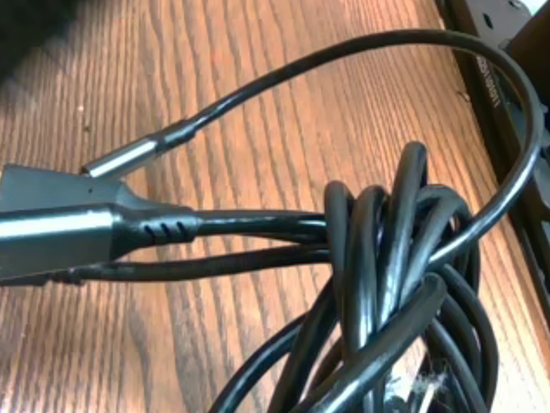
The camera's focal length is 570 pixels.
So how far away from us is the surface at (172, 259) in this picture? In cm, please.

22.0

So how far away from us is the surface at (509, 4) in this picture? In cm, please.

39.6

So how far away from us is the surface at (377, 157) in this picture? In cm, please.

29.5

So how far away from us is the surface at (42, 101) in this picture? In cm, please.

23.9

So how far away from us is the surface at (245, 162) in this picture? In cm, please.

26.0

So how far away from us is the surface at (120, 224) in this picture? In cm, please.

12.7

